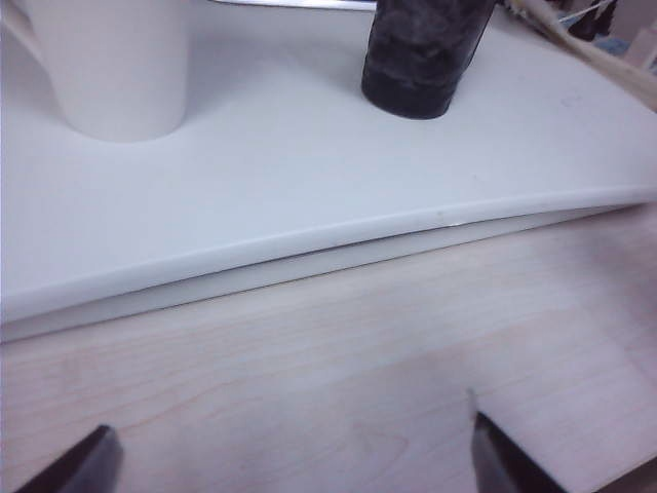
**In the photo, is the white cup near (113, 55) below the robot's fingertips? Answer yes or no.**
no

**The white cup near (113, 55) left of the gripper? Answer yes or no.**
yes

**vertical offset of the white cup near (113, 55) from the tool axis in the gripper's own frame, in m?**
up by 0.050 metres

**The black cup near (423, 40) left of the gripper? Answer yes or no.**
no

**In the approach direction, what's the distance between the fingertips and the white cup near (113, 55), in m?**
0.179 metres

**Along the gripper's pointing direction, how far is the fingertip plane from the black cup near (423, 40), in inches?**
10.8 inches

